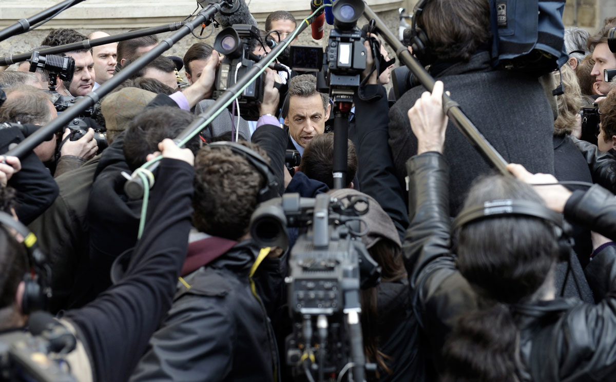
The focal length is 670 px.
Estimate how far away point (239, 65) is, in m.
2.592
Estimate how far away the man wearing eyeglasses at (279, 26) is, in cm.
549.6
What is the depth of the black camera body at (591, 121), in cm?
338.9
